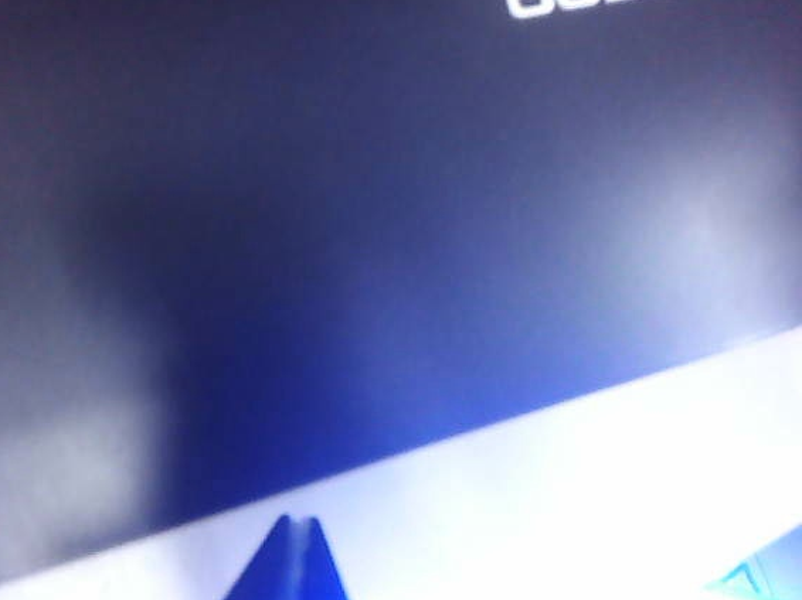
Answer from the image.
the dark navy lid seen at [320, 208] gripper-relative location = Right: 0 centimeters, then up: 4 centimeters, then forward: 3 centimeters
